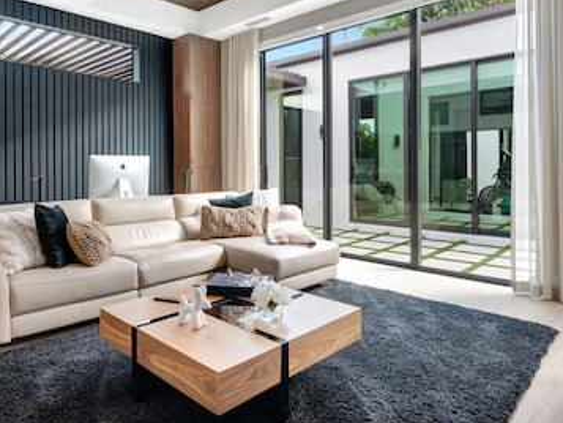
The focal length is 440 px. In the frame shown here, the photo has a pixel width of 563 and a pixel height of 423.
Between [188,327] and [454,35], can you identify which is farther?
[454,35]

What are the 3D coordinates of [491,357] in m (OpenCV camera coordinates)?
(1.11, 0.77, 2.55)

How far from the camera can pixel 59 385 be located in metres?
2.08

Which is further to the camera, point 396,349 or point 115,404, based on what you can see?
point 396,349

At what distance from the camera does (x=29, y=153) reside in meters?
4.65

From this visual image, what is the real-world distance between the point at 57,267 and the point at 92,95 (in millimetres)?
3086

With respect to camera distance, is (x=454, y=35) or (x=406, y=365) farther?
(x=454, y=35)

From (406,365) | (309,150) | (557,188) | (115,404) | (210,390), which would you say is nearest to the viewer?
(210,390)

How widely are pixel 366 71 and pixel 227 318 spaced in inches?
146

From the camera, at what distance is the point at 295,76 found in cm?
574

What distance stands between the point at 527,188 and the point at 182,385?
324 centimetres

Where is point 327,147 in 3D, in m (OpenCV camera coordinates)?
(0.54, -0.79, 5.40)

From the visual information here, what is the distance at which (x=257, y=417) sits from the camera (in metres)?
1.89

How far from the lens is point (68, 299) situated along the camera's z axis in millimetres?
2663

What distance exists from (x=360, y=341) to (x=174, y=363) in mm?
1280

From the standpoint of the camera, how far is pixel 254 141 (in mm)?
5877

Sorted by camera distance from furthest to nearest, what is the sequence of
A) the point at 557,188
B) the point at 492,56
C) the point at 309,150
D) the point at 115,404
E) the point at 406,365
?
the point at 309,150 → the point at 492,56 → the point at 557,188 → the point at 406,365 → the point at 115,404

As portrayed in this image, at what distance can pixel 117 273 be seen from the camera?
2.91 m

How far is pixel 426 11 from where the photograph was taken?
173 inches

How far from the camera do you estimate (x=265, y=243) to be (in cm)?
380

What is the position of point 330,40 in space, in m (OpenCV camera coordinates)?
(0.58, -2.08, 5.24)

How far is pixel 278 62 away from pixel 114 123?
91.4 inches

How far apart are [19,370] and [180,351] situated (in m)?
1.07
